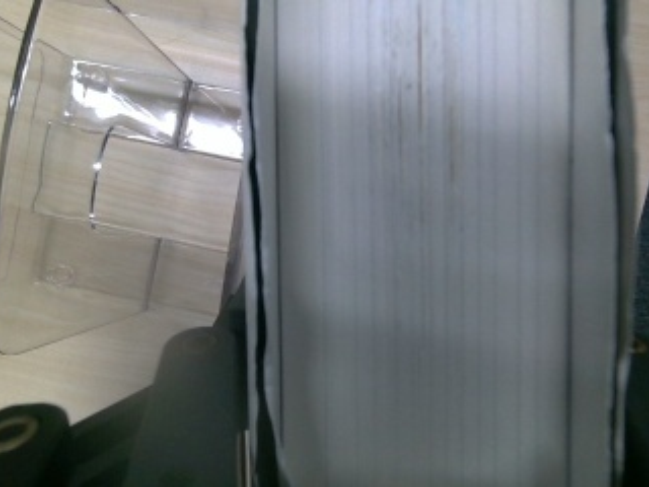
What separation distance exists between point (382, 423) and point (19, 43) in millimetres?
329

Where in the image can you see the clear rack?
(67, 203)

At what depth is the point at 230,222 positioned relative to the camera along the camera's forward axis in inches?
10.72

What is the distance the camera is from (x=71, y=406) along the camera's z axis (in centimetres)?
28.6

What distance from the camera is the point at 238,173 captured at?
27.1 centimetres

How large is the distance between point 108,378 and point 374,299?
0.900 feet

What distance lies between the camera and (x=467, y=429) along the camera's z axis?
6.2 centimetres

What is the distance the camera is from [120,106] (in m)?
0.274

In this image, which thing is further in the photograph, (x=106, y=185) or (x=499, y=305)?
(x=106, y=185)

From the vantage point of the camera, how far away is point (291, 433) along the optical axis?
0.066m

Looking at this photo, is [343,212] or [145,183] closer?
[343,212]

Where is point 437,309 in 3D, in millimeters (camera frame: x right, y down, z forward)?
(16, 9, 61)

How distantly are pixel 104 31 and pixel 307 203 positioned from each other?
0.890ft

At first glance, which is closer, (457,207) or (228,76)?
(457,207)

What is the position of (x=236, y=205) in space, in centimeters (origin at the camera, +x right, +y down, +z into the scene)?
(-5.3, -2.3, 27.2)

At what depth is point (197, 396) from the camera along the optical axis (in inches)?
2.54

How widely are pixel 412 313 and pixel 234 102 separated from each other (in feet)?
0.781

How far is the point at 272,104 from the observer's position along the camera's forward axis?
0.199 feet
